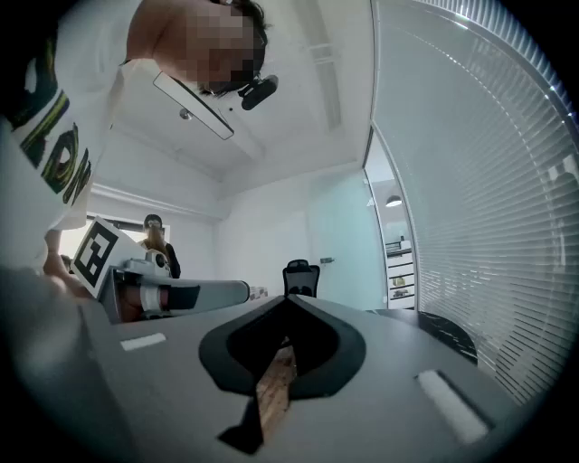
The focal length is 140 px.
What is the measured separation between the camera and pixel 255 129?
90.56 inches

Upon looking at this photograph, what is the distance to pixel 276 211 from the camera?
7.747ft

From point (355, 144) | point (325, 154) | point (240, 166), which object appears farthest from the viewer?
point (240, 166)

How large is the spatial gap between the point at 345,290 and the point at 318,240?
0.838m

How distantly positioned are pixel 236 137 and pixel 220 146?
1.628 feet

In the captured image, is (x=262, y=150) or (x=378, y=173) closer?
(x=378, y=173)

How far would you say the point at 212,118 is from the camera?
4.112 ft

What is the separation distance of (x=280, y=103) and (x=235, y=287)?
2.819 meters

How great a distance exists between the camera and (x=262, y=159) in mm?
2694

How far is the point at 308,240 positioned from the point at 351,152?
1.674 metres

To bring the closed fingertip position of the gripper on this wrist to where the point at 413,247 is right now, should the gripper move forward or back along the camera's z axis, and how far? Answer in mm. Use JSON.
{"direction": "forward", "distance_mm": 713}

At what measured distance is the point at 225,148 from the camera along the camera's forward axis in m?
2.476

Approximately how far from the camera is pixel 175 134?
1.800 m

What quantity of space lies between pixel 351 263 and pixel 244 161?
300.2 centimetres

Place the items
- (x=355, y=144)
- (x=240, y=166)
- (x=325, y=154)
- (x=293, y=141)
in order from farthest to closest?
(x=240, y=166) > (x=293, y=141) > (x=325, y=154) > (x=355, y=144)

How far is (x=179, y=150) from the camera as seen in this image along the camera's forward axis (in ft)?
7.032

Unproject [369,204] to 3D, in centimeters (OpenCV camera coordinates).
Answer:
(120.1, -34.3, 182.4)

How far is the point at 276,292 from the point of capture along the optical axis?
2.136 metres

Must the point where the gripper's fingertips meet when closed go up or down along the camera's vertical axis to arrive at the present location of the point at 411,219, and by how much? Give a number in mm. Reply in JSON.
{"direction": "up", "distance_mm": 121}

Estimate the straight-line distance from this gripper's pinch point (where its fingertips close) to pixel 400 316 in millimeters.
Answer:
945

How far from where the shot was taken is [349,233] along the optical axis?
187.3cm

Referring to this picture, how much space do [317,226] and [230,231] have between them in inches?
68.95

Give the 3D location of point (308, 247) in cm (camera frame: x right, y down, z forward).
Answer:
(30.7, 29.5, 206.1)

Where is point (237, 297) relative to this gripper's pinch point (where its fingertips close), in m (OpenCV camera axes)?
(-0.039, 0.010, 0.007)

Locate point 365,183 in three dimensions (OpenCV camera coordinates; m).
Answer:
(1.200, -0.693, 1.882)

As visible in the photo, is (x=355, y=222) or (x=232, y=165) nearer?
(x=355, y=222)

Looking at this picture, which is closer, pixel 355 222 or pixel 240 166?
pixel 355 222
